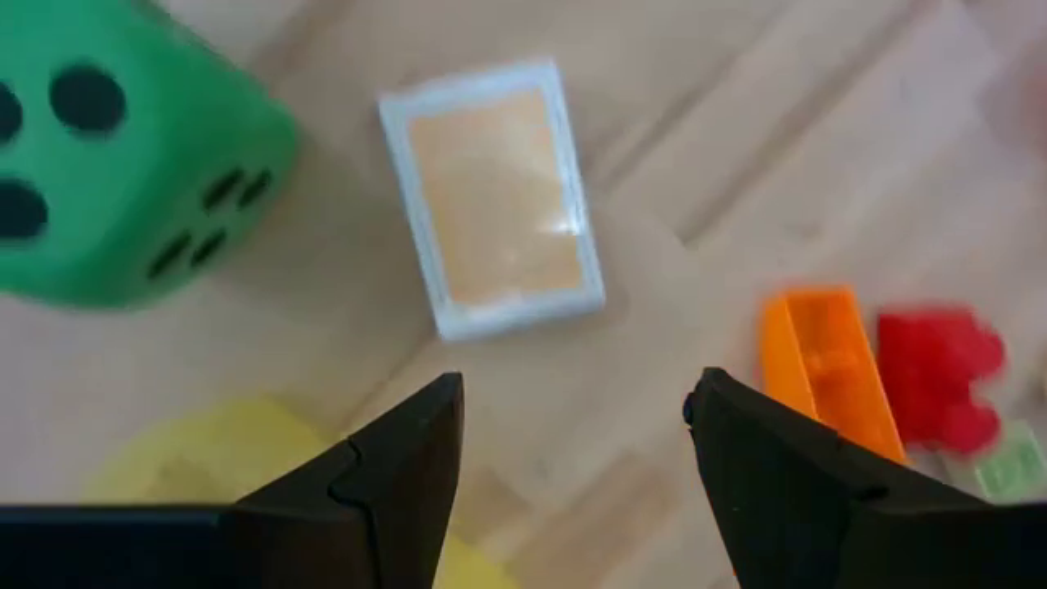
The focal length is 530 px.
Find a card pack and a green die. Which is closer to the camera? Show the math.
Card pack: at (491, 197), depth ≈ 19.5 cm
Green die: at (115, 156), depth ≈ 12.4 cm
Compare the depths: 12.4 < 19.5
Answer: green die
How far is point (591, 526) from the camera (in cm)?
24.6
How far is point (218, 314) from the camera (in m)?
0.21
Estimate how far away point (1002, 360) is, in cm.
21.3
